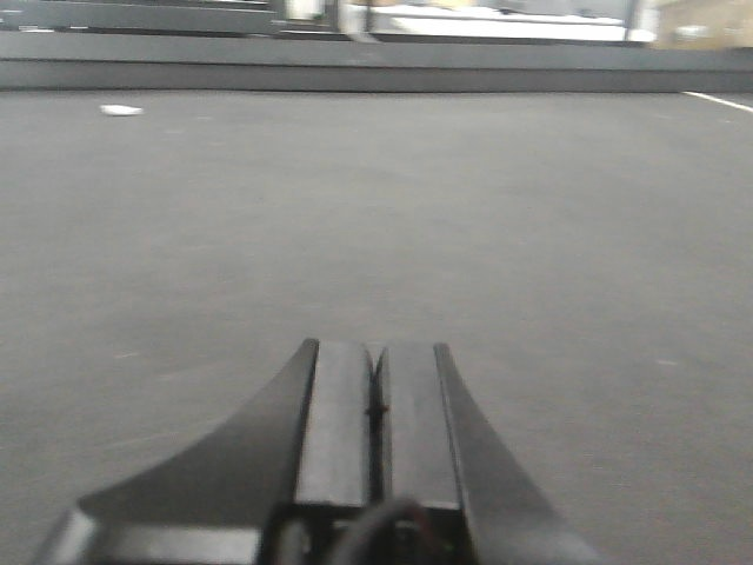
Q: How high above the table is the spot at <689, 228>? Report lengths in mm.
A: ~0 mm
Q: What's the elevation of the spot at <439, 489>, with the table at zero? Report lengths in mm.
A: ~139 mm
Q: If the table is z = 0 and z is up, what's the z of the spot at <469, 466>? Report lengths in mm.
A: ~138 mm
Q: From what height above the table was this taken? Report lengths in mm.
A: ~199 mm
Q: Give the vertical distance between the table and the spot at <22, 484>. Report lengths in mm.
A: ~0 mm
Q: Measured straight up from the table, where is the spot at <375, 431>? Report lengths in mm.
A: ~135 mm
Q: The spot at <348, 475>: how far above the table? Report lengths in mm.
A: ~136 mm
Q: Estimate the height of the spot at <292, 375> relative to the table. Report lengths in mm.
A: ~132 mm
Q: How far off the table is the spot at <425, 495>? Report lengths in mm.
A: ~139 mm
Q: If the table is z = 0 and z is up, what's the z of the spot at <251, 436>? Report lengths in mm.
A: ~138 mm
